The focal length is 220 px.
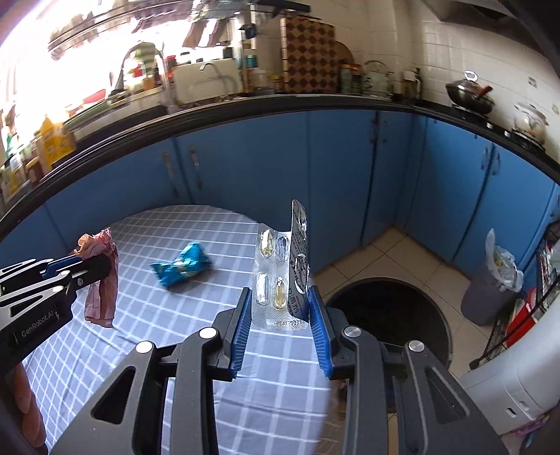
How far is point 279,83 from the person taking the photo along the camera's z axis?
85.0 cm

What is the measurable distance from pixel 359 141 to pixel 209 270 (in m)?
0.72

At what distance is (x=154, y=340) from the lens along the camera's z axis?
0.640 ft

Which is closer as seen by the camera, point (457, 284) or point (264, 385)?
point (264, 385)

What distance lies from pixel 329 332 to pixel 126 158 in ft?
1.64

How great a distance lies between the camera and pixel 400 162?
3.088 ft

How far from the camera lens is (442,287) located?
2.879 feet

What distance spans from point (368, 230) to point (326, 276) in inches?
13.20

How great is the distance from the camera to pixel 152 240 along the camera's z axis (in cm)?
34.0

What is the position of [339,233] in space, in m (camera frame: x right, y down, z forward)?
(0.271, -0.017, 0.949)

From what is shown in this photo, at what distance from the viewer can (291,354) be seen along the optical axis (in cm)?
18.4

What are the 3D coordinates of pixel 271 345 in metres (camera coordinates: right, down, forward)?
(-0.008, 0.106, 0.193)

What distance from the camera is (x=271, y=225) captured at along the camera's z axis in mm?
696

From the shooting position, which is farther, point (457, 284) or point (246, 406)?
point (457, 284)

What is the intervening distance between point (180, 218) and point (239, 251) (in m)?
0.17

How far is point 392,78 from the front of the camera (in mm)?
939

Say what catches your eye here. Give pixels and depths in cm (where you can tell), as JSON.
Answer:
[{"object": "blue wrapper", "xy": [184, 264], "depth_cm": 25.4}, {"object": "round black bin", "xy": [389, 312], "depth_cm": 35.4}, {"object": "bent silver pill blister pack", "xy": [282, 270]}, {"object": "white appliance", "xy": [515, 382]}, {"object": "bag", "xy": [505, 269]}]
